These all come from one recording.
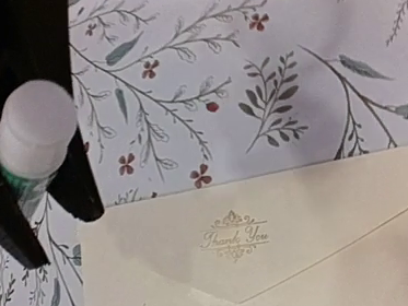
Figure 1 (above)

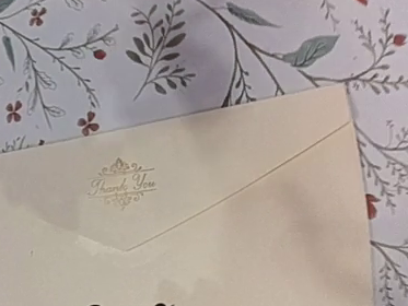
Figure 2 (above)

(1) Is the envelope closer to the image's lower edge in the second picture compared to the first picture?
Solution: No
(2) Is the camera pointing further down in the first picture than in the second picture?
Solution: No
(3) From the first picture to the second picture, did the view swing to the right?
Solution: Yes
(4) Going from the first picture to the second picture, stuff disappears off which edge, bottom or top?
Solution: Top
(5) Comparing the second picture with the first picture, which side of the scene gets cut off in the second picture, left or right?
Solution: Left
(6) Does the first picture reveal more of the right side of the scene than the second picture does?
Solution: No
